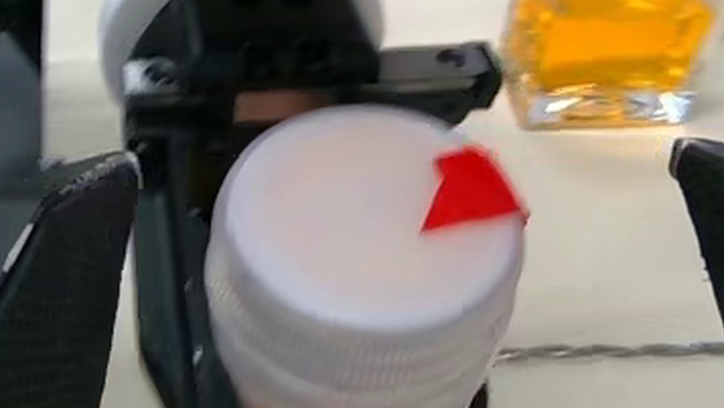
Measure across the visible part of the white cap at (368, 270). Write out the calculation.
Physical size: about 3.7 cm
Edges: (211, 239), (513, 300)
Size in the image = sqrt((513 - 211)^2 + (300 - 239)^2) = 308 px
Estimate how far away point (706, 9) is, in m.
0.36
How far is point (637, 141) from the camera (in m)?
0.40
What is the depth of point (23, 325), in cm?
6.7
